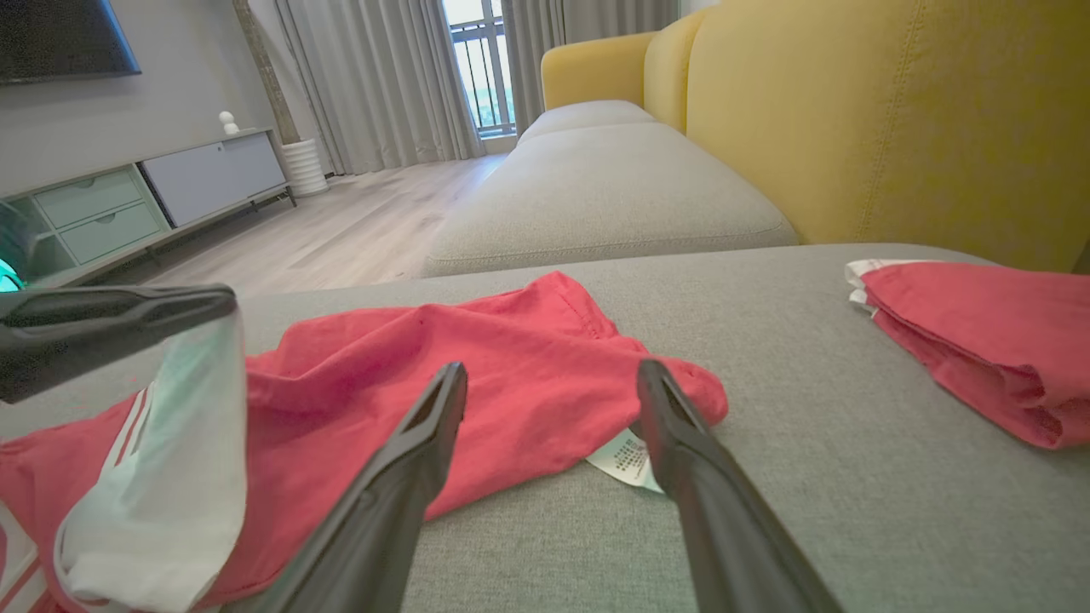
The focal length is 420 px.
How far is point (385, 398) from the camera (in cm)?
22.6
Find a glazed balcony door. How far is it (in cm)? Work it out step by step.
Position in the image: (486, 67)
Edge pixels: (459, 70), (508, 63)
Size in pixels = sqrt((508 - 459)^2 + (70 - 63)^2) = 49 px
Real size: about 40.3 cm
Distance = focal length * real size / size in pixels = 420 * 40.3 / 49 = 345.4 cm
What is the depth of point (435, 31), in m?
3.09
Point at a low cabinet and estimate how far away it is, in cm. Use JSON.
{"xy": [213, 174], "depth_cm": 214.3}
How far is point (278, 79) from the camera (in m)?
2.90
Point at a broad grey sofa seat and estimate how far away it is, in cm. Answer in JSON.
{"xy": [613, 197], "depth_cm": 63.5}
